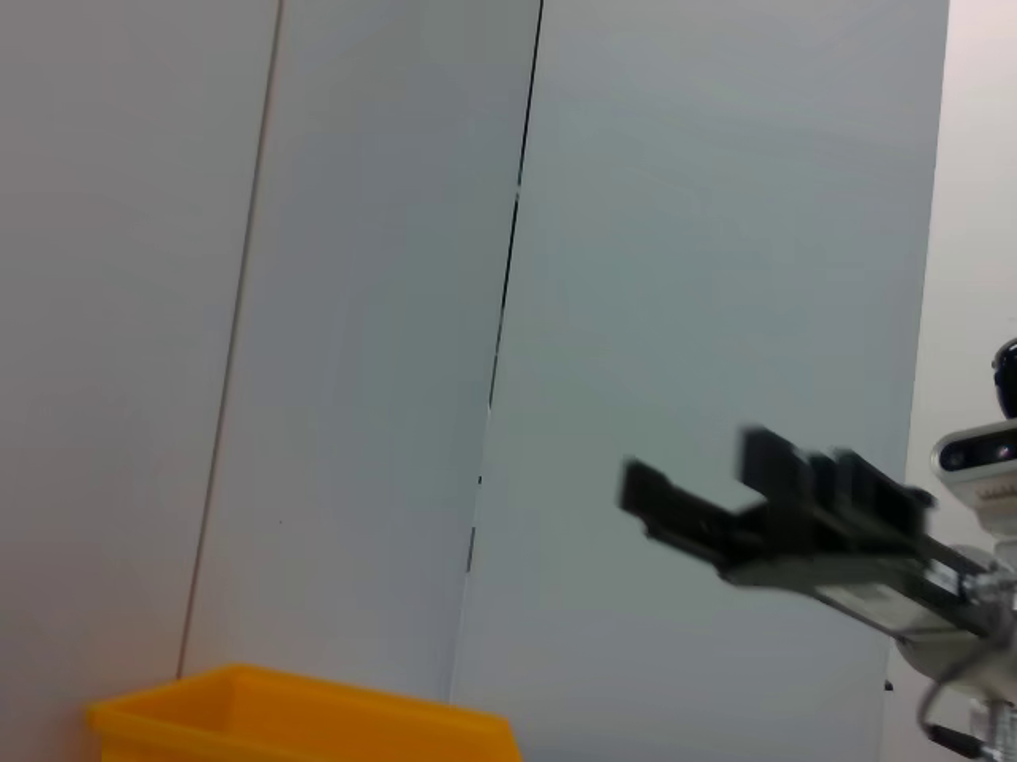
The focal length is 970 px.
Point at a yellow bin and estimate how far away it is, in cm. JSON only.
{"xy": [234, 713], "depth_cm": 60.0}
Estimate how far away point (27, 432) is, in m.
0.46
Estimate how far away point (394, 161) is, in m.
0.77
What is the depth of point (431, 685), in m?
0.91
